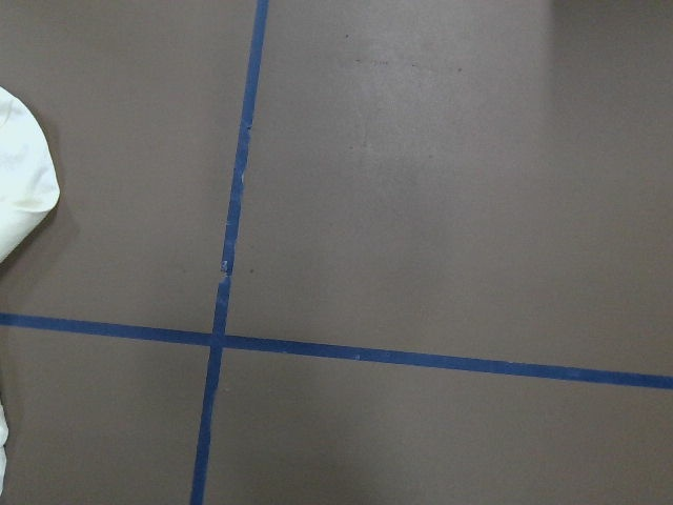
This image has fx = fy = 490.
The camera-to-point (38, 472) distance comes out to 373 mm.
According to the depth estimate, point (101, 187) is 402 mm from the camera.
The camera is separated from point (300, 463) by 372 mm.
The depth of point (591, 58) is 410 mm.
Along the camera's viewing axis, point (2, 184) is 399 mm out.
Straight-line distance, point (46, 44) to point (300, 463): 410 mm.
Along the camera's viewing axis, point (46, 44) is 419 mm out.
